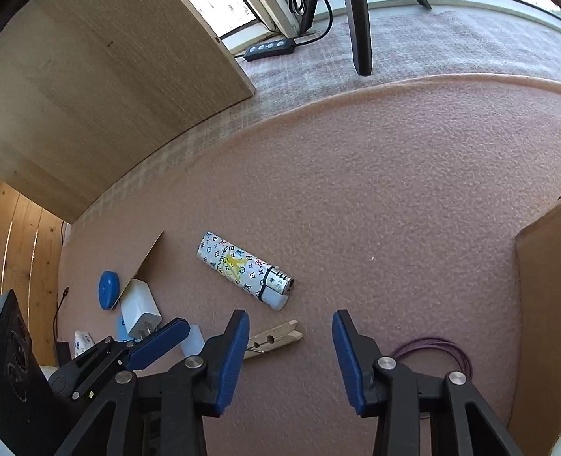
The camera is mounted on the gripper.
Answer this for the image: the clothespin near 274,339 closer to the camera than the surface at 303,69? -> Yes.
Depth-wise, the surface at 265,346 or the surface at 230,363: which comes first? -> The surface at 230,363.
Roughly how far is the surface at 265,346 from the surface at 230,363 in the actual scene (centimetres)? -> 6.0 cm.
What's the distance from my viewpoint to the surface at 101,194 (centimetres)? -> 35.3 cm.
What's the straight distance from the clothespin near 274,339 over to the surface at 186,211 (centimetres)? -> 14.3 cm.
